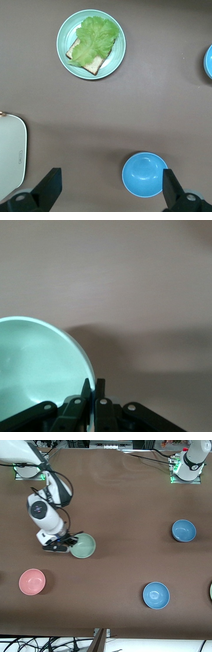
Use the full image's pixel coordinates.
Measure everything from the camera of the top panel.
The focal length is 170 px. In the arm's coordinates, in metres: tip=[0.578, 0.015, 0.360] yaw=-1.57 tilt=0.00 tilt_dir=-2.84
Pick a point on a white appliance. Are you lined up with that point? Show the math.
White appliance: pixel (1, 154)
Where the gripper would land: (120, 117)
Error right in the image: about -0.285 m
Error up in the image: about -0.067 m
Image right, in the arm's axes = (cos(yaw), sin(yaw)) = (cos(-1.57), sin(-1.57)) = (0.001, -1.000)
Image up, in the arm's axes = (-sin(yaw), cos(yaw)) = (1.000, 0.001)
Move = error right * image right + error up * image up = -0.285 * (0.001, -1.000) + (-0.067) * (1.000, 0.001) = (-0.067, 0.285) m
New position = tip + move = (0.578, 0.015) + (-0.067, 0.285) = (0.511, 0.300) m
Distance to move = sqrt((-0.067)^2 + 0.285^2) = 0.293 m
Lined up (within 0.02 m)? 0.293 >= 0.02, so no
